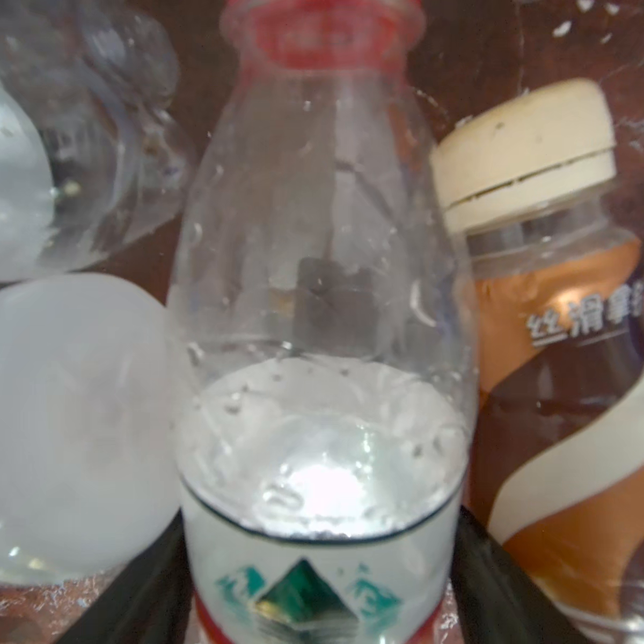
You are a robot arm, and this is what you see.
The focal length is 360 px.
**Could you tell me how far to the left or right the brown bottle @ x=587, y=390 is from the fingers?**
Close to 2.0 in right.

